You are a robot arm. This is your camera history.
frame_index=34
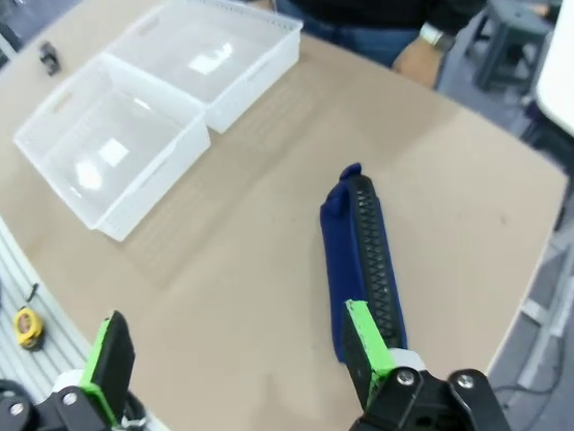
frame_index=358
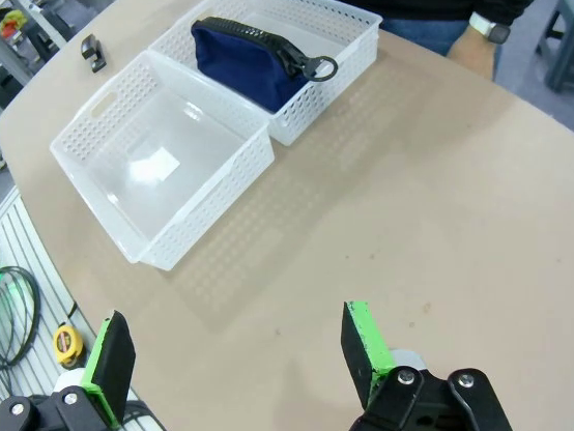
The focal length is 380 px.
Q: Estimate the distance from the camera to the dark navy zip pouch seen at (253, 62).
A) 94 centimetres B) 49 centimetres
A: B
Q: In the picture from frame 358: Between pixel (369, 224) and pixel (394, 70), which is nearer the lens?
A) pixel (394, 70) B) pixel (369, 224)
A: B
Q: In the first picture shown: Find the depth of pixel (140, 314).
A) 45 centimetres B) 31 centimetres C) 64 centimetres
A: A
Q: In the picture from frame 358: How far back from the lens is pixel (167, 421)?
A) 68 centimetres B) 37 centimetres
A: B
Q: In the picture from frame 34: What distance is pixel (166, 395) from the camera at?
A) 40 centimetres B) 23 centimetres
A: A
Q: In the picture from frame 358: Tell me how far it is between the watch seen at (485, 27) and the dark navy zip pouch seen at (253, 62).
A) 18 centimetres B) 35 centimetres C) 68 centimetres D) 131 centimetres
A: B
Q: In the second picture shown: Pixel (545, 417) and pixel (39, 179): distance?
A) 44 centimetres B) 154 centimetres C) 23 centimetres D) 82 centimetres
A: D
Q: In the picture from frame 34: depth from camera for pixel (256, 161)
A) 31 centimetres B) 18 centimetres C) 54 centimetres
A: C
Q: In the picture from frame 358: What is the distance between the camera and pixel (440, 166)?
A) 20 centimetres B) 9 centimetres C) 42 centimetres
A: C
